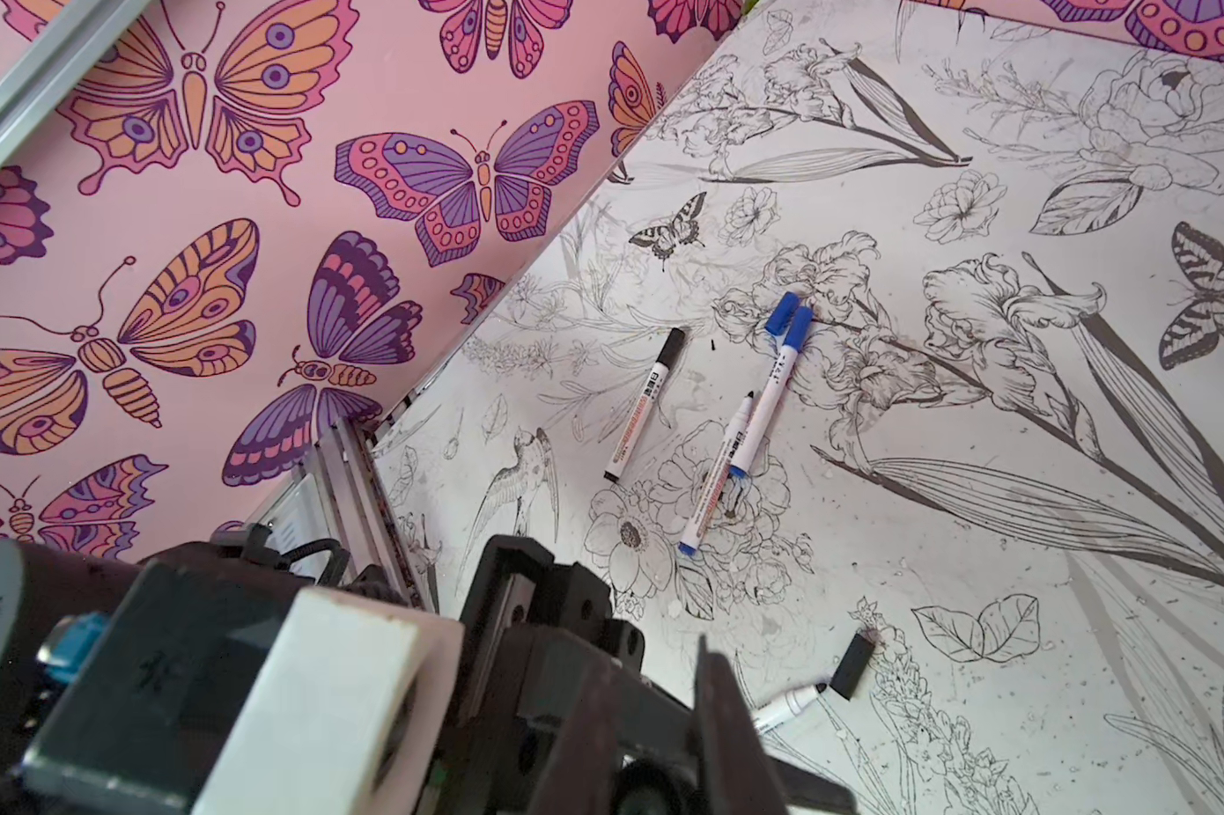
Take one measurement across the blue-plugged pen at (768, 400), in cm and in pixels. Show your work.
Actual size ≈ 13.9 cm
Endpoints: (736, 477), (808, 306)
Apparent size = √((808 − 736)² + (477 − 306)²) = 186 px
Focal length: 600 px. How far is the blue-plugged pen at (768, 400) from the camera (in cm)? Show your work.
Distance = focal length × actual size / apparent size = 600 × 13.9 / 186 = 44.8 cm
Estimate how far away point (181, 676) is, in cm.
8.4
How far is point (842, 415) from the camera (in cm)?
43.4
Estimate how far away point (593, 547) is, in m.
0.486
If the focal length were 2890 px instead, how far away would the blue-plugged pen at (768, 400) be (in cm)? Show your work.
Distance = focal length × actual size / apparent size = 2890 × 13.9 / 186 = 216.0 cm
